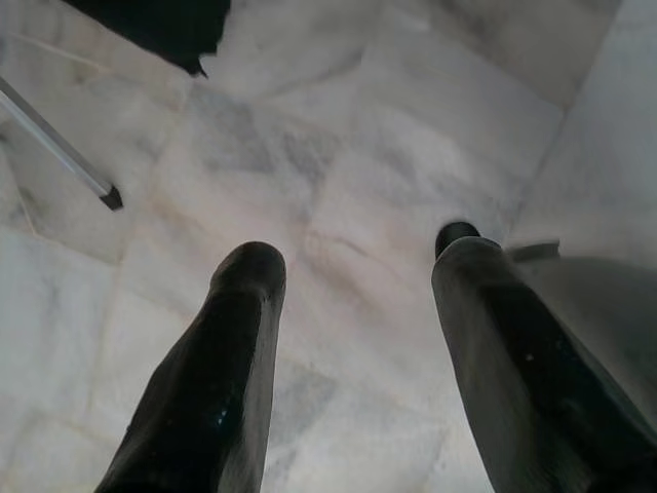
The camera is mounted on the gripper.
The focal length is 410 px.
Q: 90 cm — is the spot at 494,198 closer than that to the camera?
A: Yes.
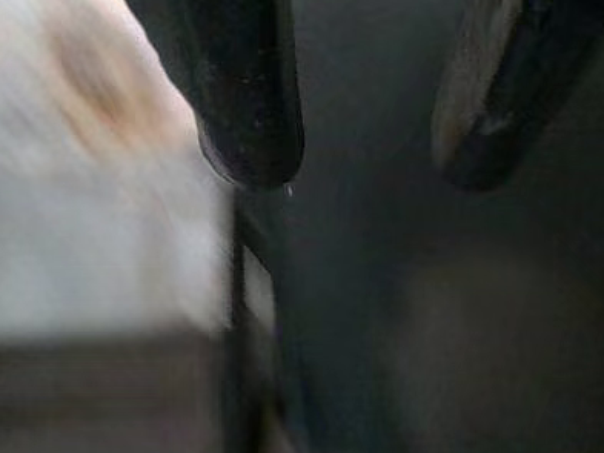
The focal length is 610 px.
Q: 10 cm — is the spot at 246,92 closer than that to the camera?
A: Yes.
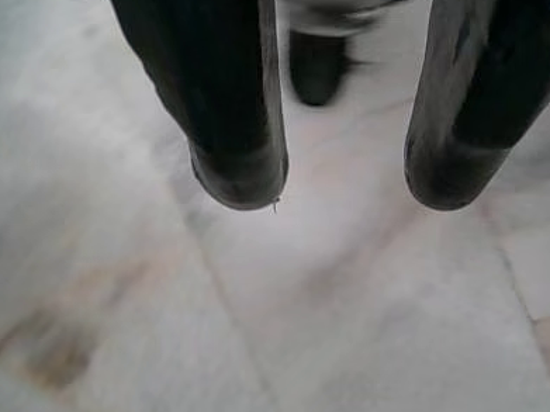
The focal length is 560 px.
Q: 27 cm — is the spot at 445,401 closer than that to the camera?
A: No.
